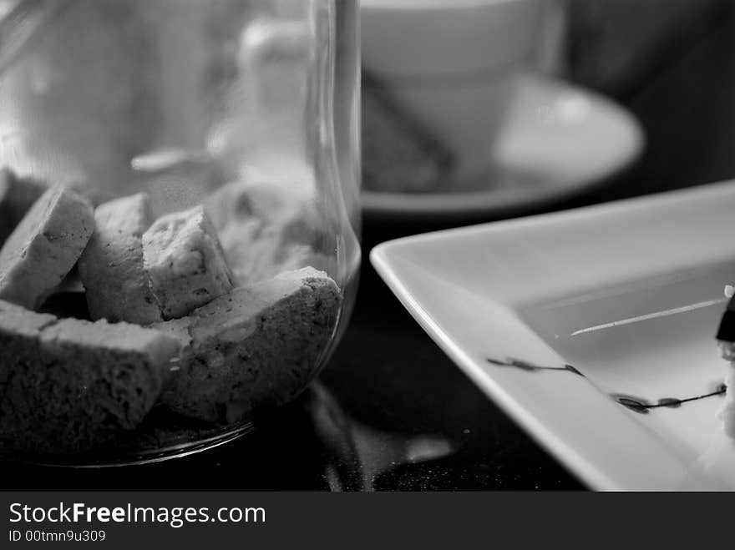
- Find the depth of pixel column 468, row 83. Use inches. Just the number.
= 21.0
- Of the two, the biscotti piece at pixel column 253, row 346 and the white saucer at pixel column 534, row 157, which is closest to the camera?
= biscotti piece
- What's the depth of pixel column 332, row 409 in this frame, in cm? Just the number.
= 39.2
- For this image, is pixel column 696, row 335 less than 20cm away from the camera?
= no
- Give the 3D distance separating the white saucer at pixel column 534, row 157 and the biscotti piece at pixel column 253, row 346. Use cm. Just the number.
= 28.0
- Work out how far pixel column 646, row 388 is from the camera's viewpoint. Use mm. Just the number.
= 371
